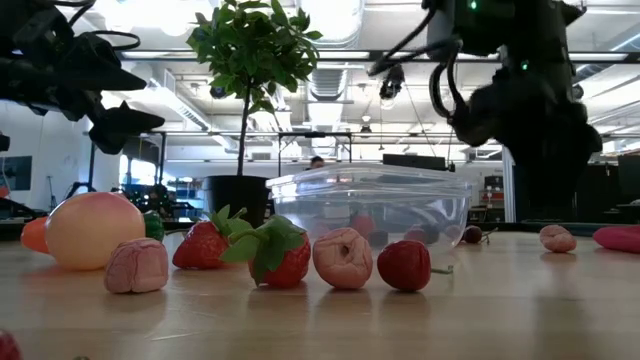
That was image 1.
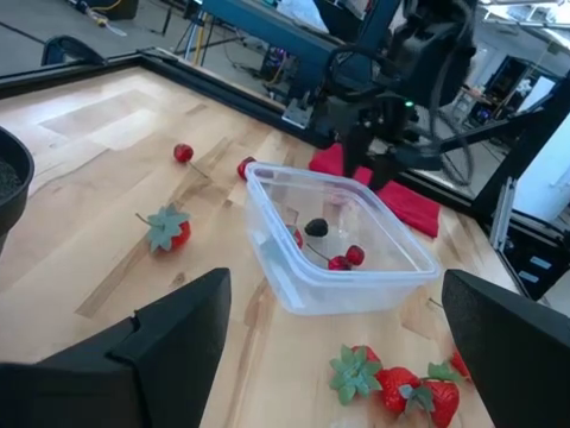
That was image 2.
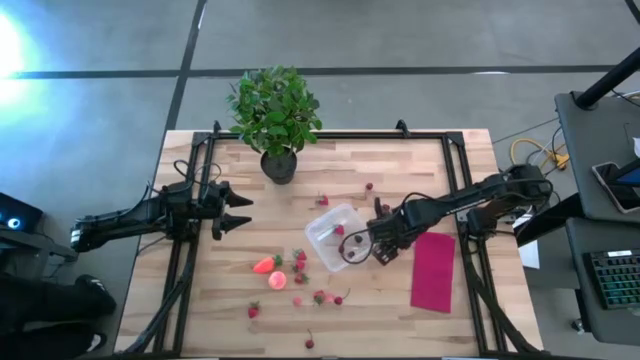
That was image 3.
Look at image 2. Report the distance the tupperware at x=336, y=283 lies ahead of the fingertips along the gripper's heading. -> about 17.0cm
